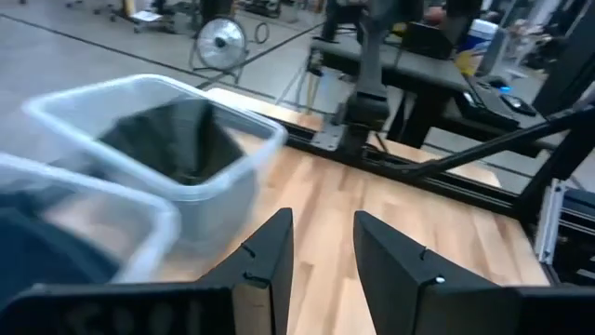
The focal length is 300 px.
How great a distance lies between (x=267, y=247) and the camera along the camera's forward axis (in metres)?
0.075

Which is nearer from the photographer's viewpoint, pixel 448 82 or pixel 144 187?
pixel 144 187

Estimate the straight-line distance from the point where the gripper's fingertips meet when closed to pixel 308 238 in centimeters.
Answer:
38.3

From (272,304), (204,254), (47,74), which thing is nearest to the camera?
(272,304)

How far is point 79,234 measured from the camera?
0.930 feet

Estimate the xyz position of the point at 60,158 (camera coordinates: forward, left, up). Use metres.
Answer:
(0.364, 0.293, 0.014)

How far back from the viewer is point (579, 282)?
1.762ft

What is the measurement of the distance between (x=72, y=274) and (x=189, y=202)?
113mm

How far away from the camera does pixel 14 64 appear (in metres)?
2.341

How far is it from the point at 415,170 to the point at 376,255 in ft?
1.919

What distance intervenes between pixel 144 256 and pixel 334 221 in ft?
1.122

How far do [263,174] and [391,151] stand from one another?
34.7cm

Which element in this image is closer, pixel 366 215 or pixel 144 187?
pixel 366 215

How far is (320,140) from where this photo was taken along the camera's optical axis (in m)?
0.676

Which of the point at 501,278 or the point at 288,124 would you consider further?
the point at 288,124

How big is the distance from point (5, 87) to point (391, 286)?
289.5cm

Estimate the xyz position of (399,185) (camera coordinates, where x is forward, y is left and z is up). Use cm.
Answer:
(64.8, -21.4, -3.4)

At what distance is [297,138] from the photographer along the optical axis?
0.688 meters

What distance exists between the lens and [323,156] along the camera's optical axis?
67.0cm

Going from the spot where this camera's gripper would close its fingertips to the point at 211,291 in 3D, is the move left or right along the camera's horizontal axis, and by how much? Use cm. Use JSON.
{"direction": "left", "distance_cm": 2.1}

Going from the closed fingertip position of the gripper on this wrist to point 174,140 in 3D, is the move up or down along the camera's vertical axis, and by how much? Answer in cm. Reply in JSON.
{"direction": "up", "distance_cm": 6.2}

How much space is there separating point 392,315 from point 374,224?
1.04 inches

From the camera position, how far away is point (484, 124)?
81.5 cm

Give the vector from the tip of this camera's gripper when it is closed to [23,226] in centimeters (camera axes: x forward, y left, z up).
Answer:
(15.0, 25.1, -3.0)

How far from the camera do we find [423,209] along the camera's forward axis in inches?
23.25

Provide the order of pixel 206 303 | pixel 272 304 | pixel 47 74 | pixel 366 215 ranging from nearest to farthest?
pixel 206 303 < pixel 272 304 < pixel 366 215 < pixel 47 74

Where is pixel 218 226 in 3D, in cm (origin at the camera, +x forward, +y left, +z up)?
(37.2, 10.2, -7.0)
